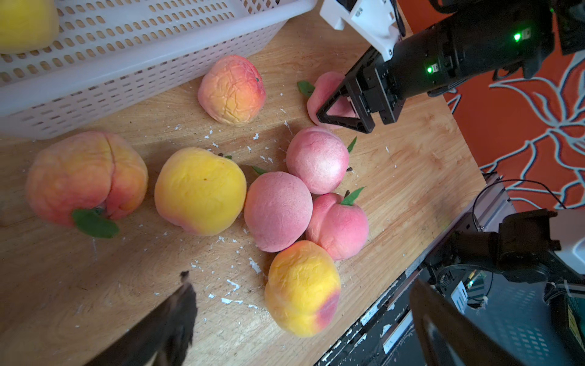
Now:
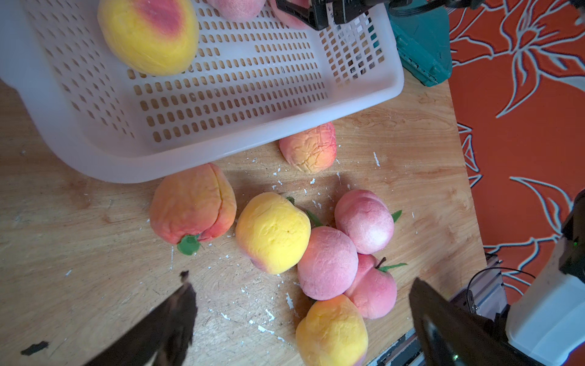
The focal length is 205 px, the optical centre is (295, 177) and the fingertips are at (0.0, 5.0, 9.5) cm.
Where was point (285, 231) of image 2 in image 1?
[201, 180]
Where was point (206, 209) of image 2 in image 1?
[87, 173]
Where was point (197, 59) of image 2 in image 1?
[76, 31]
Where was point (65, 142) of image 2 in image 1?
out of view
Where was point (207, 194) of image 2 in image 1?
[85, 157]
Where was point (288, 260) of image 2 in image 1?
[217, 212]
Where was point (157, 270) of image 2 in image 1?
[79, 265]
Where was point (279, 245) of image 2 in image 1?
[198, 196]
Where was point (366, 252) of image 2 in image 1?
[325, 190]
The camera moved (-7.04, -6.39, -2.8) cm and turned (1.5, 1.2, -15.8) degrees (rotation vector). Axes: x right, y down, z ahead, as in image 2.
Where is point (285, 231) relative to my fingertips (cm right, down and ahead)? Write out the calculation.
Same point in image 1: (201, 180)
Lens distortion: small
Without the rotation = (201, 180) rotated by (-1.5, -1.2, 15.8) degrees = (198, 159)
Disparity in x = 198 − 285 = -87 px
Pixels from centre = 198 − 295 = -97 px
Depth = (focal length × move right − pixels from centre × move ahead) / disparity = (205 × (-7.04) − (-97) × (-2.8)) / (-87) = (-1443.2 − 271.6) / (-87) = -1714.8 / (-87) = 19.7 cm
Right of the camera ≈ -1.0 cm
Down from the camera ≈ 4.9 cm
From the fingertips = (right, down, depth) − fingertips = (-1.0, 4.9, 19.7) − (0.0, 5.0, 9.5) = (-1.0, -0.1, 10.2) cm
Between the fingers? no
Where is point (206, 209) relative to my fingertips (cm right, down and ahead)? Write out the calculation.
Same point in image 1: (87, 173)
Lens distortion: small
Without the rotation = (87, 173) rotated by (-1.5, -1.2, 15.8) degrees = (87, 120)
Disparity in x = 87 − 206 = -119 px
Pixels from centre = 87 − 295 = -208 px
Depth = (focal length × move right − pixels from centre × move ahead) / disparity = (205 × (-7.04) − (-208) × (-2.8)) / (-119) = (-1443.2 − 582.4) / (-119) = -2025.6 / (-119) = 17.0 cm
Right of the camera ≈ -7.4 cm
Down from the camera ≈ 2.5 cm
From the fingertips = (right, down, depth) − fingertips = (-7.4, 2.5, 17.0) − (0.0, 5.0, 9.5) = (-7.4, -2.5, 7.5) cm
Between the fingers? no
